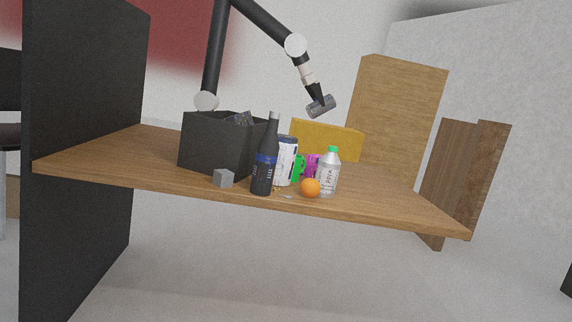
[request] Looking at this photo, is the can near (318, 108) farther from the camera than the block near (223, 178)?
1: No 2: Yes
[reply] 2
[request] Find the depth of the jar near (285, 160).
1: 38 inches 2: 26 inches 3: 56 inches 4: 83 inches
[reply] 1
[request] Does the point at (225, 227) lie beyond 47 inches of the camera?
1: Yes 2: No
[reply] 1
[request] Need depth of the point at (30, 140) from the camera.
1: 30 inches 2: 16 inches
[reply] 1
[request] So is the point at (308, 186) further from the camera than 18 inches, would you say?
1: No 2: Yes
[reply] 2
